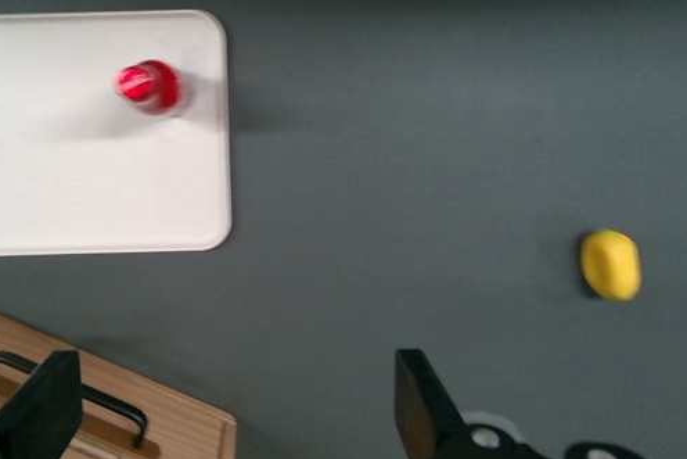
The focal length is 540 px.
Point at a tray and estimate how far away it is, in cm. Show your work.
Location: (25, 162)
Opposite edges: (50, 14), (56, 254)
Apparent size = sqrt((56 - 50)**2 + (254 - 14)**2) = 240 px
Physical size ~ 26.8 cm
Depth = focal length * physical size / apparent size = 540 * 26.8 / 240 = 60.3 cm
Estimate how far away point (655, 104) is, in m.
0.615
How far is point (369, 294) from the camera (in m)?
0.629
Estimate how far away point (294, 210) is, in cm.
61.6
